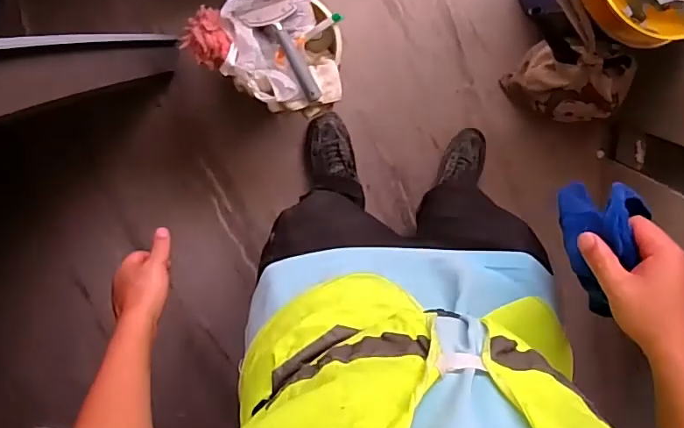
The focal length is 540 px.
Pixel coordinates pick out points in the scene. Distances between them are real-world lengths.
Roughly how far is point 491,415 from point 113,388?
31.8cm

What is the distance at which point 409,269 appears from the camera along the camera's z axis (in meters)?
0.55

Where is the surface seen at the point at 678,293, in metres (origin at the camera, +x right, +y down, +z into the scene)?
(0.267, 0.060, 0.364)

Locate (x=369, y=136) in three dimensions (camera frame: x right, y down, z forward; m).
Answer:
(0.061, -0.180, 1.242)

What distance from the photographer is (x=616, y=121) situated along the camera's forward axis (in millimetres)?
1194

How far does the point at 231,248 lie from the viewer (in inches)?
50.11

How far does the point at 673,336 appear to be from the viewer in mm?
358

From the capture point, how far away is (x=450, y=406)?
0.989 ft

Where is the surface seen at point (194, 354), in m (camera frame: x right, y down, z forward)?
(-0.371, 0.342, 1.273)

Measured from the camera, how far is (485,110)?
121.1cm

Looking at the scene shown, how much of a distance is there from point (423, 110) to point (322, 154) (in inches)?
9.90

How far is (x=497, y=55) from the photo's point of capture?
3.880 ft

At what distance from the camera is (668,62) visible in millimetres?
1003

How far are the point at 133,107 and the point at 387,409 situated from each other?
105.1 centimetres

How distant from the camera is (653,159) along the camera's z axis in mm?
1083
